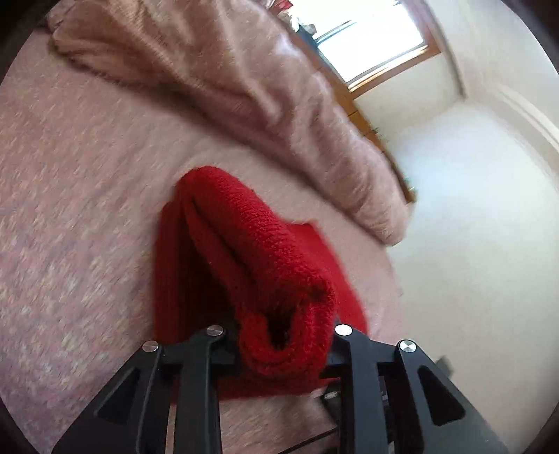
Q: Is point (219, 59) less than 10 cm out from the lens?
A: No
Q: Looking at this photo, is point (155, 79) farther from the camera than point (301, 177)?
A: No
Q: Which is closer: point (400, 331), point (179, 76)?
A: Point (179, 76)
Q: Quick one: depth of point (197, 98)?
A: 27.0 cm
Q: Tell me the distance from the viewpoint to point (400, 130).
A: 230.3 cm
